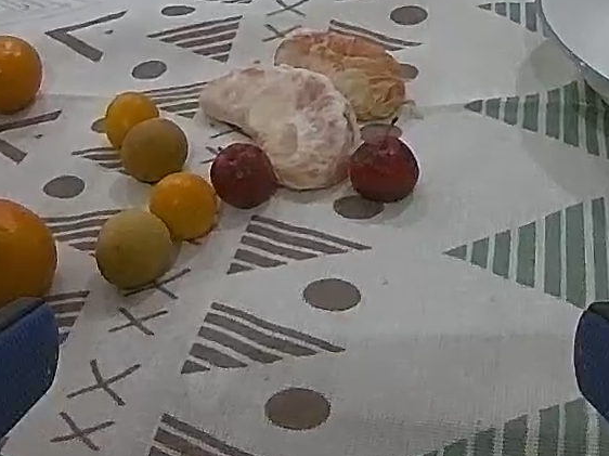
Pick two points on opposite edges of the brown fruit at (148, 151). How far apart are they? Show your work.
Actual span ≈ 3.0 cm
Endpoints: (121, 166), (184, 133)
Span in pixels = √((184 − 121)² + (166 − 133)²) = 71 px
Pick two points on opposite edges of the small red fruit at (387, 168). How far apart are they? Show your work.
Actual span ≈ 2.6 cm
Endpoints: (349, 168), (418, 168)
Span in pixels = 418 − 349 = 69 px
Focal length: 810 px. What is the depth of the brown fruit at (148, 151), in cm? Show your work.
Distance from the camera = focal length × actual span / span in pixels = 810 × 3.0 / 71 = 34.2 cm
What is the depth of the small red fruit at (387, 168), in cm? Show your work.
Distance from the camera = focal length × actual span / span in pixels = 810 × 2.6 / 69 = 30.5 cm
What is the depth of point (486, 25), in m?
0.40
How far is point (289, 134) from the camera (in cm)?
33.0
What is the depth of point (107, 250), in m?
0.28
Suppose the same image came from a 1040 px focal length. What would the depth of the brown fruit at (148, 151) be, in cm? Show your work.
Distance from the camera = focal length × actual span / span in pixels = 1040 × 3.0 / 71 = 43.9 cm
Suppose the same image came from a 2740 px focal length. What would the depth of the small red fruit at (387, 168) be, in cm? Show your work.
Distance from the camera = focal length × actual span / span in pixels = 2740 × 2.6 / 69 = 103.2 cm
